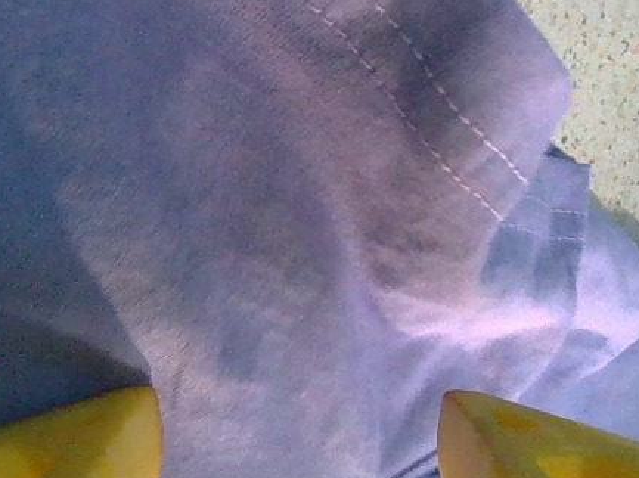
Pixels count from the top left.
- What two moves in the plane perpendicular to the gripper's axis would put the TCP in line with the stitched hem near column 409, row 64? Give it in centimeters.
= right by 2.2, up by 4.6
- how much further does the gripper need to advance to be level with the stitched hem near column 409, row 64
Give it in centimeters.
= 4.9
